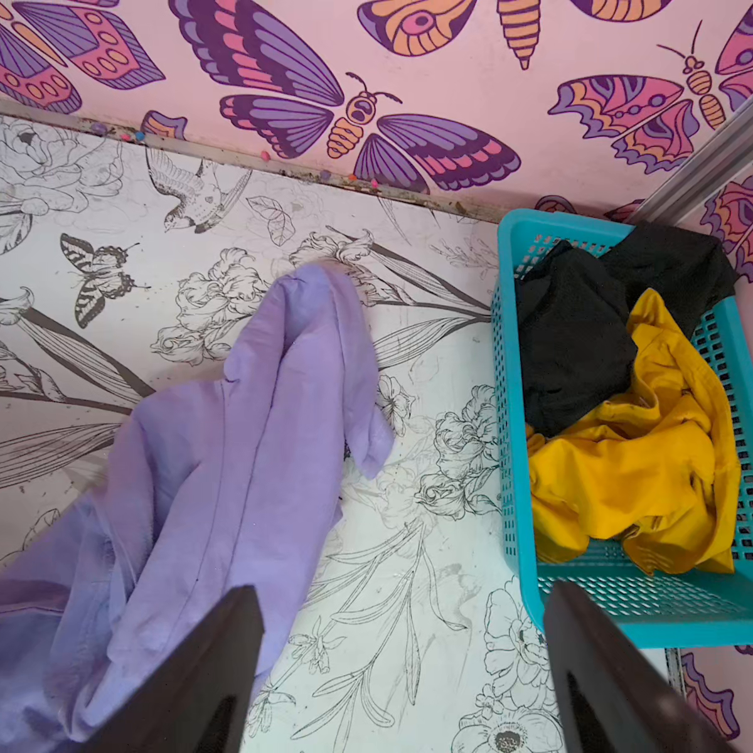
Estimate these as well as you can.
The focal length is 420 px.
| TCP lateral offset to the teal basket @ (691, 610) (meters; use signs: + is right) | 0.24 |
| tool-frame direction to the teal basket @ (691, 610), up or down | down |
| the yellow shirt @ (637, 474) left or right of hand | right |
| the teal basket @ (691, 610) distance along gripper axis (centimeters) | 17 |
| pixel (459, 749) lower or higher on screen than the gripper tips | lower |
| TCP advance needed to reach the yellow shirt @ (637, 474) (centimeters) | 21 |
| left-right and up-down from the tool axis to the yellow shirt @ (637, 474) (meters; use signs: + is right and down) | 0.19, 0.14 |
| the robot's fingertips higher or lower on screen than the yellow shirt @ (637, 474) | lower |
